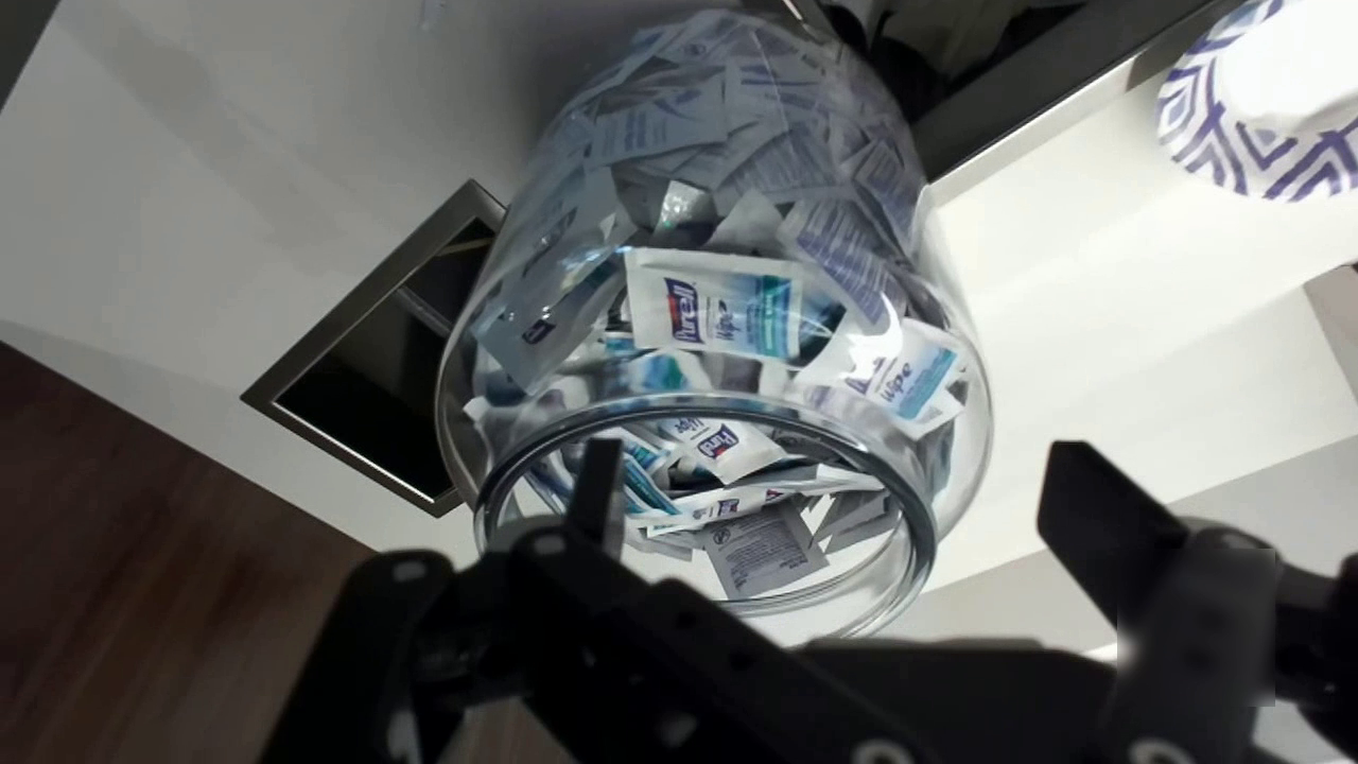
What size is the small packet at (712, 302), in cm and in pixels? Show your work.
True size: about 5.9 cm
Edges: (630, 295), (800, 311)
Size in the image = sqrt((800 - 630)^2 + (311 - 295)^2) = 171 px
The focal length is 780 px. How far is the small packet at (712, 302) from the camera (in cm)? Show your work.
Depth = focal length * true size / size in the image = 780 * 5.9 / 171 = 26.9 cm
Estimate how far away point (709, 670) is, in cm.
8.3
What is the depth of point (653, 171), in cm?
26.7
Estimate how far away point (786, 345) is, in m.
0.253
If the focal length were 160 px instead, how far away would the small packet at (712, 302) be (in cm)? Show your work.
Depth = focal length * true size / size in the image = 160 * 5.9 / 171 = 5.5 cm
